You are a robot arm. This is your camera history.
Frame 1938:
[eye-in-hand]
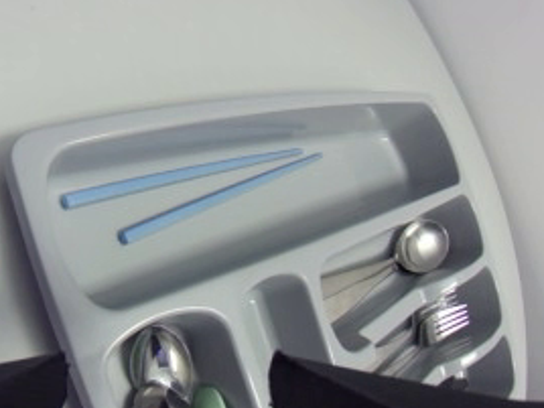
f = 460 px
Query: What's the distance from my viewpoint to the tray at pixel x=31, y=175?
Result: Its depth is about 164 mm.
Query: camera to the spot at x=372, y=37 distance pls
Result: Looks like 503 mm.
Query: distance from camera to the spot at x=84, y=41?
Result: Maybe 241 mm.
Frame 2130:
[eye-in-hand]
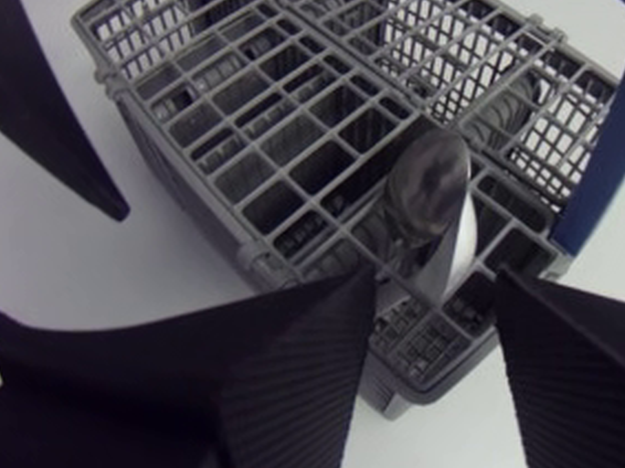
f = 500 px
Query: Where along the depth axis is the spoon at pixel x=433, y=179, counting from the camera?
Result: It's 116 mm away.
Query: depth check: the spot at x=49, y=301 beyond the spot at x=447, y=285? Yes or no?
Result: Yes.
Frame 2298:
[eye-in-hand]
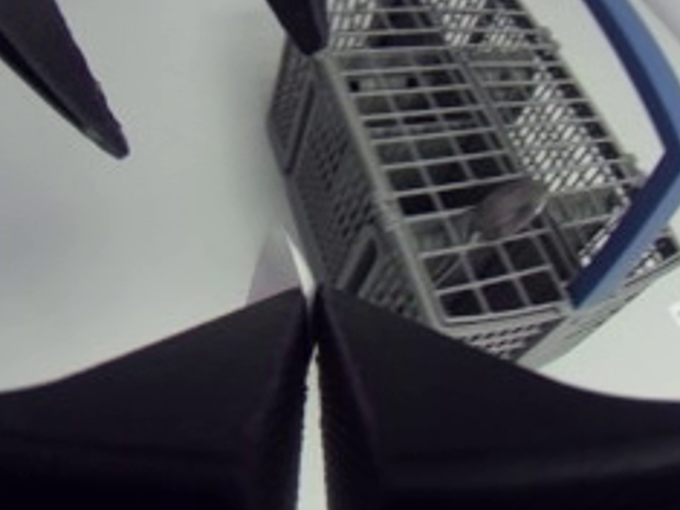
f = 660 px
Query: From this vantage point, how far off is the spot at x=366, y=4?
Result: Depth: 348 mm.
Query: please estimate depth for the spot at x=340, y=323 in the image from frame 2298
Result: Approximately 87 mm.
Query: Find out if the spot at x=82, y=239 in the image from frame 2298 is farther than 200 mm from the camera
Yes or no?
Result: Yes.
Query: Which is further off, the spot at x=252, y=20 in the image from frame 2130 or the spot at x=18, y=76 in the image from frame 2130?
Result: The spot at x=252, y=20 in the image from frame 2130 sits farther back.
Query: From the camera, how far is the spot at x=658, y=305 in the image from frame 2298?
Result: I'd say 434 mm.
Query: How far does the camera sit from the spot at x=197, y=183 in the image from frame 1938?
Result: Roughly 260 mm from the viewpoint.
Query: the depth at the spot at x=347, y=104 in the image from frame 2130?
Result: Around 161 mm.
